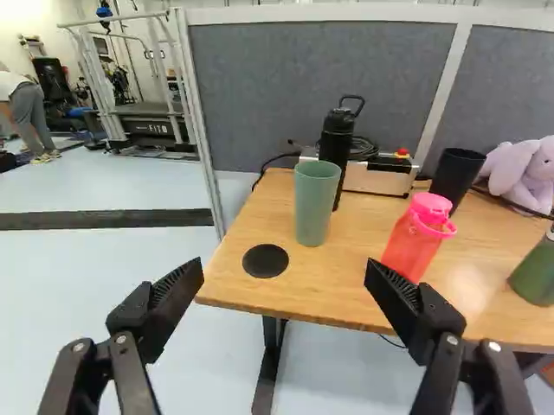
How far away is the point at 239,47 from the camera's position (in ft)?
2.22

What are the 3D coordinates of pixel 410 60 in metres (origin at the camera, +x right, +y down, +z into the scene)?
(0.386, -0.473, 0.619)

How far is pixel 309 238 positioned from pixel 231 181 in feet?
2.08

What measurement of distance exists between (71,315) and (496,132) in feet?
6.50

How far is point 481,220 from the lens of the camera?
0.54 metres

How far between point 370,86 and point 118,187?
2534 mm

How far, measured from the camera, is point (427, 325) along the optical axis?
0.351ft

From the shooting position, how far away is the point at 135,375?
87 mm

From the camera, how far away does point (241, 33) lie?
2.144ft

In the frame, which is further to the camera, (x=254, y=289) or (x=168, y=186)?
(x=168, y=186)

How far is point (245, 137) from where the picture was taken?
2.743ft

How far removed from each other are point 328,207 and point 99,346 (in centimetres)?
35.7

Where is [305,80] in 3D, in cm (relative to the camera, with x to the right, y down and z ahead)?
(7.1, -45.8, 69.6)

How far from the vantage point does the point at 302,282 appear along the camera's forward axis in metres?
0.38

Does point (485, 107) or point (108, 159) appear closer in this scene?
point (485, 107)

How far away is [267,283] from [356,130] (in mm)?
647

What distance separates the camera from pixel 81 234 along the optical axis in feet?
5.03

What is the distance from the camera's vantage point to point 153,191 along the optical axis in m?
2.10

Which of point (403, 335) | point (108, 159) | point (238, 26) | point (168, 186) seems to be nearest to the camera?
point (403, 335)

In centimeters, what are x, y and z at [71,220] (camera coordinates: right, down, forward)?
(-175.5, 4.2, 167.5)

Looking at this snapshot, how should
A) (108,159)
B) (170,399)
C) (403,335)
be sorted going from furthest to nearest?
1. (108,159)
2. (170,399)
3. (403,335)

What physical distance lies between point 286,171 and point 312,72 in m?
0.34

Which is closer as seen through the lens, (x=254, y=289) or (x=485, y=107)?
(x=254, y=289)
